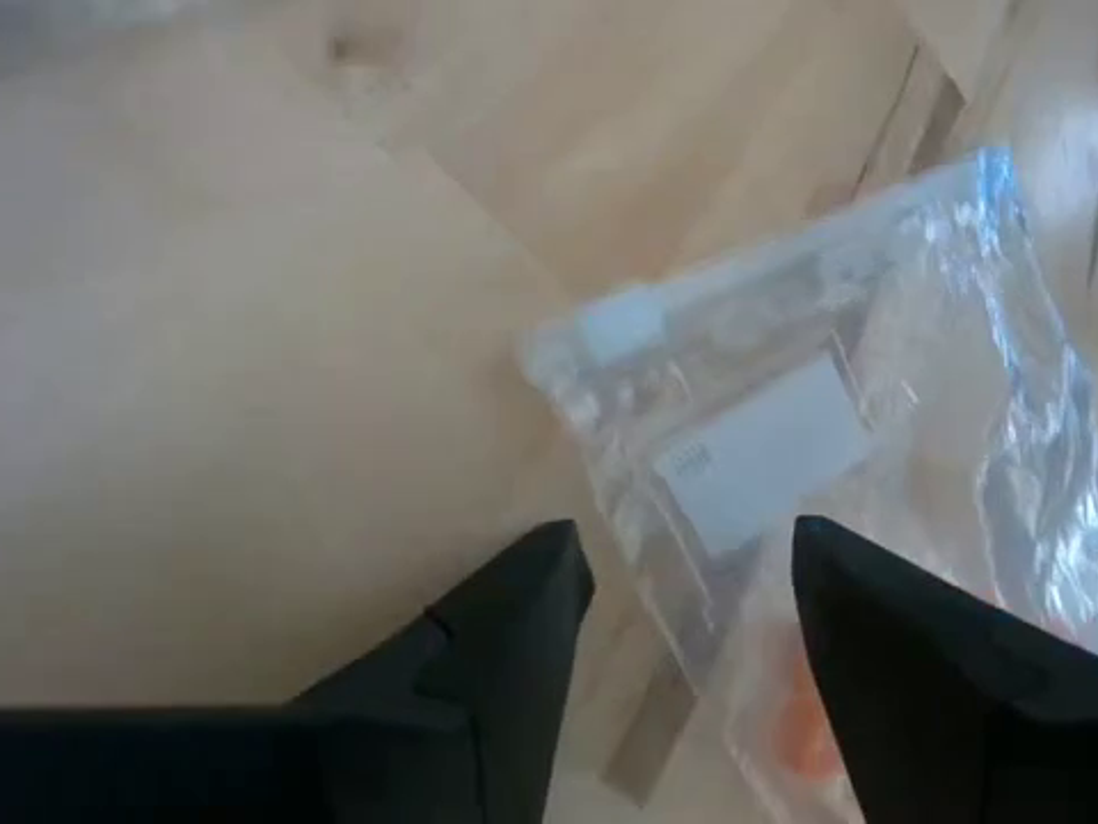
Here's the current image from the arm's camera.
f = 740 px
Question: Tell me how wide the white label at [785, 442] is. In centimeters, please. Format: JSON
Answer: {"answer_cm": 2.0}

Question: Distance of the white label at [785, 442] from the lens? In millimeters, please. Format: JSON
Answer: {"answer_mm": 130}

